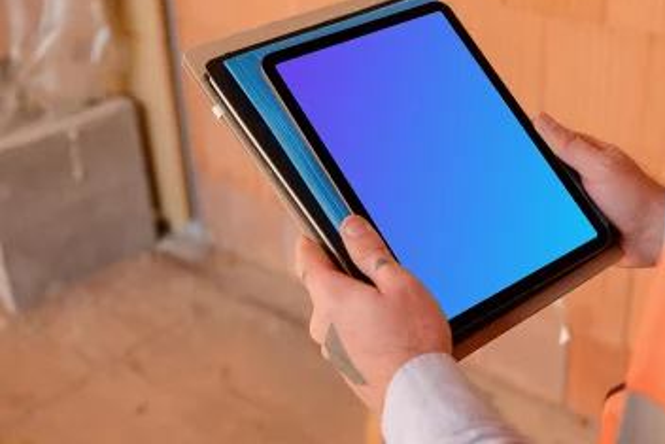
Find the depth of the tablet at column 439, row 157. Round it.
Answer: 99 cm
